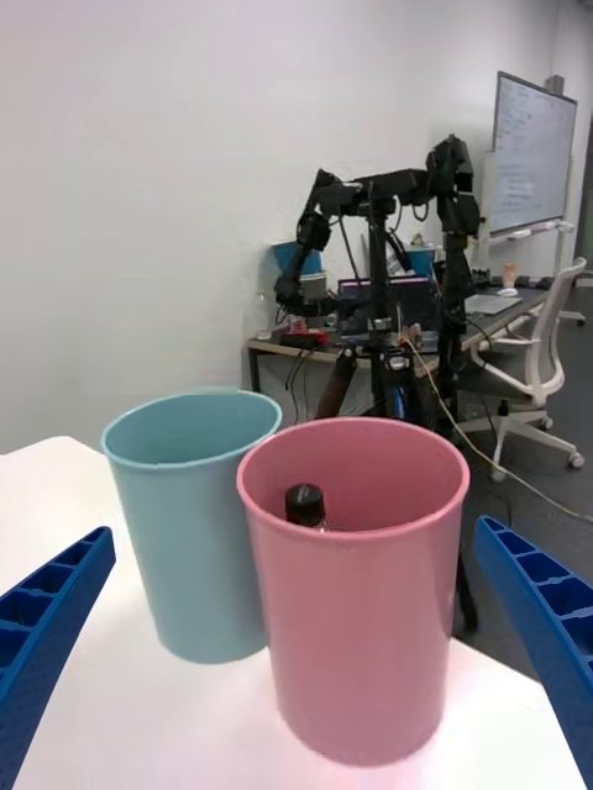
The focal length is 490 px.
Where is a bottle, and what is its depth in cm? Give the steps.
Position in the image: (303, 503)
Endpoints: (285, 510), (323, 505)
Span in pixels = √((323 − 285)² + (510 − 505)²) = 38 px
Real span ≈ 2.9 cm
Depth = focal length × real span / span in pixels = 490 × 2.9 / 38 = 37.4 cm
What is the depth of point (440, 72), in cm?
276.3
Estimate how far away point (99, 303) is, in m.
1.529
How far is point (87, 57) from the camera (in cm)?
136.3
